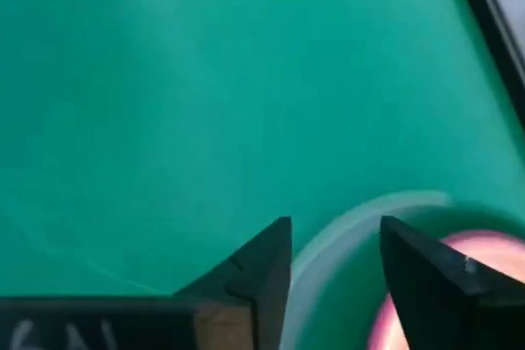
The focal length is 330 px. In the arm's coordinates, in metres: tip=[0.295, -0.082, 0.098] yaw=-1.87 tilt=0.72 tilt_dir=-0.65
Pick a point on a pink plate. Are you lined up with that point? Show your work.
Pink plate: pixel (498, 250)
Where the gripper would land if lowered vertically: (270, 251)
Error right in the image ≈ 0.149 m
Error up in the image ≈ 0.001 m
Image right, in the arm's axes = (cos(yaw), sin(yaw)) = (cos(-1.87), sin(-1.87)) = (-0.295, -0.956)
Image up, in the arm's axes = (-sin(yaw), cos(yaw)) = (0.956, -0.295)
Move = error right × image right + error up × image up = 0.149 × (-0.295, -0.956) + 0.001 × (0.956, -0.295) = (-0.043, -0.143) m
Target = tip + move = (0.295, -0.082) + (-0.043, -0.143) = (0.252, -0.225) m
Distance to move = √((-0.043)² + (-0.143)²) = 0.149 m
Lined up (within 0.02 m)? 0.149 ≥ 0.02, so no
